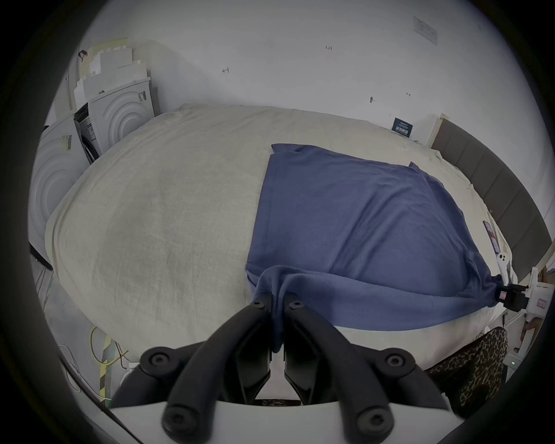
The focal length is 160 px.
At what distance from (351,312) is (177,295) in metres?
0.200

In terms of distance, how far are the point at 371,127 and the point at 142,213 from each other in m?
1.127

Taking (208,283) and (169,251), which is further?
(169,251)

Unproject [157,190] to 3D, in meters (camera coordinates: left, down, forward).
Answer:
(0.247, -0.067, 0.275)

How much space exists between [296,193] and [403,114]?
1.225 meters

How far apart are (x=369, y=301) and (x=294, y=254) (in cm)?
10.9

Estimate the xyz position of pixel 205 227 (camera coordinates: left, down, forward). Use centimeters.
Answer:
(10.7, 0.8, 22.6)

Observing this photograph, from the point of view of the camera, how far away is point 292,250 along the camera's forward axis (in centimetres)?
21.1

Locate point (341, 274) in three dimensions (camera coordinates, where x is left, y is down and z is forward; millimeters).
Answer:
(-81, 67, 193)

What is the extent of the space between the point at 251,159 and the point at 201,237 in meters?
0.219

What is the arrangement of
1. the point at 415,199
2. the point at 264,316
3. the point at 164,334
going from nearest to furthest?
the point at 264,316 → the point at 164,334 → the point at 415,199

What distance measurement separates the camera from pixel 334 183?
0.315 m

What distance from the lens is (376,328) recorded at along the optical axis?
146 mm

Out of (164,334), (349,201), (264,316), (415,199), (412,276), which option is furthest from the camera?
(415,199)

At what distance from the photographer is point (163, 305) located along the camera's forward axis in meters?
0.149

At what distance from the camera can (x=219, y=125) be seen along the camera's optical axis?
0.516 meters

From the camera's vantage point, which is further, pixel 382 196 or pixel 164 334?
pixel 382 196

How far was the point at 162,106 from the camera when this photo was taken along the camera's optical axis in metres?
0.894

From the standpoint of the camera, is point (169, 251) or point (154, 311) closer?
point (154, 311)

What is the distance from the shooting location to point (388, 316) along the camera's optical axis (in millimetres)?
147

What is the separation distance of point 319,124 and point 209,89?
0.861 metres

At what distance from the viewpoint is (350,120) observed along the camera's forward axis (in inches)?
30.85

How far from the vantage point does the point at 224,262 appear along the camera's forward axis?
0.640 ft
